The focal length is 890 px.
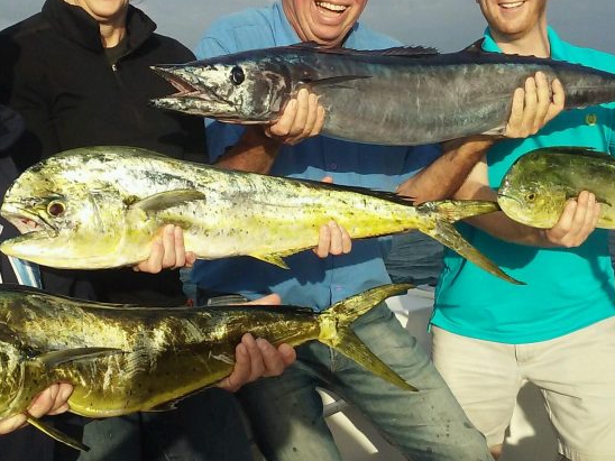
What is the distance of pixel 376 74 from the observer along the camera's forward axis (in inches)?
141

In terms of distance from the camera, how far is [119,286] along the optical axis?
10.7 ft

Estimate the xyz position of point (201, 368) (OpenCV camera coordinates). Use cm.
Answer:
(-29, 37, 241)

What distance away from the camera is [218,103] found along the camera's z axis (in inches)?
122

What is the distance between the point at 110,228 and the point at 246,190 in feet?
1.57

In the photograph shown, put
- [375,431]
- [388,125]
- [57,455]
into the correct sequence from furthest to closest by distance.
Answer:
1. [375,431]
2. [388,125]
3. [57,455]

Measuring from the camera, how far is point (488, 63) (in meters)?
3.75

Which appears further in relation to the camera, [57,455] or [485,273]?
[485,273]

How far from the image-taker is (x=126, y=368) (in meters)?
2.21

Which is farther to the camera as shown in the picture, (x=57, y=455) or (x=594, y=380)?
(x=594, y=380)

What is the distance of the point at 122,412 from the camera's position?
2241mm

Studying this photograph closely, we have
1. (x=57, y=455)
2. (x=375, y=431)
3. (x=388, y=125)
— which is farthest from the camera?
(x=375, y=431)

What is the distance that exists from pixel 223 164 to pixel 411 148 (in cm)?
99

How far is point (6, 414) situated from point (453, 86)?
2.38 metres

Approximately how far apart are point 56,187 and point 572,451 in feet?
8.37

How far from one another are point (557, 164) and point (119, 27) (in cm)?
176

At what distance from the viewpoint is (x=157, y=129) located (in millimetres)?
3343

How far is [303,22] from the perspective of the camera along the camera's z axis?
3770mm

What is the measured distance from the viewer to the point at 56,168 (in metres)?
2.48

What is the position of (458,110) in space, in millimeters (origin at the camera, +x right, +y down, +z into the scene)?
(624, -497, 3668)

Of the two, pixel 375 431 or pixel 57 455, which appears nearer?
pixel 57 455

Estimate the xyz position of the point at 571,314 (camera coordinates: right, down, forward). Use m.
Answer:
(1.11, 0.35, 3.77)

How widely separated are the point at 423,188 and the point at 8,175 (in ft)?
5.45
